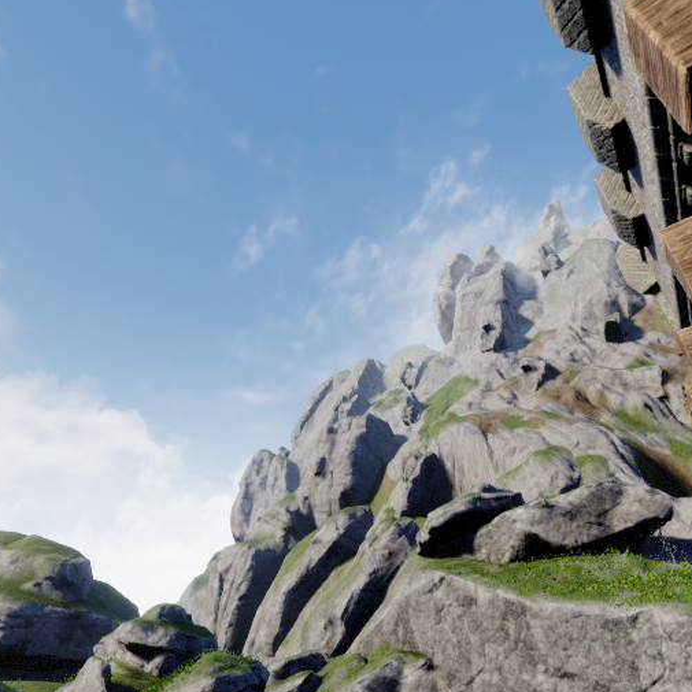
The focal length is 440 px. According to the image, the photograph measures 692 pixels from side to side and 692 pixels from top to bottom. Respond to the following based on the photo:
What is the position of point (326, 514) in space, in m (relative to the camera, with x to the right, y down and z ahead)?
(-3.56, 29.98, 75.35)

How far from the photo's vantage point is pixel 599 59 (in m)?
8.91

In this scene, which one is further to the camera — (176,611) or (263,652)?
(263,652)

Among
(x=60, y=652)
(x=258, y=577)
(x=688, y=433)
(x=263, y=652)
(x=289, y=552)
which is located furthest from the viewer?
(x=289, y=552)

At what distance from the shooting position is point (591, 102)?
9.71m

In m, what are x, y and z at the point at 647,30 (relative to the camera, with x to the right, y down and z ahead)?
(1.06, -1.11, 1.72)

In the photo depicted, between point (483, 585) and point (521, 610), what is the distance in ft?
10.5

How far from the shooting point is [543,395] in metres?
74.2

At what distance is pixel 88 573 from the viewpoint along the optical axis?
183ft

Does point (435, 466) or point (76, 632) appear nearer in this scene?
point (76, 632)

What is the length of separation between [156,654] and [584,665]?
31516mm

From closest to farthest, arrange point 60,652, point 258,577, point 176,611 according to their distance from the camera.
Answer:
point 176,611 < point 60,652 < point 258,577

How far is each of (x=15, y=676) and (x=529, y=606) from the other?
52.4 metres

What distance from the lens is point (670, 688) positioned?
2055 cm

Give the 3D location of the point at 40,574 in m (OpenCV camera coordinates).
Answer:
(-37.11, 27.80, 48.96)

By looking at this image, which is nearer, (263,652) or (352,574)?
(352,574)

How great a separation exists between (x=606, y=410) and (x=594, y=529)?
38.4 m

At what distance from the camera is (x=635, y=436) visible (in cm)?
5979

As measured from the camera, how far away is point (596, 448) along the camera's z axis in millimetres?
53102

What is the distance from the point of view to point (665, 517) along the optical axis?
35.3 meters

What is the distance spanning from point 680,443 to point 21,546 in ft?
284

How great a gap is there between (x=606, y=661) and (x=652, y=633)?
2896mm

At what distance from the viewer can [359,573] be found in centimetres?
4625
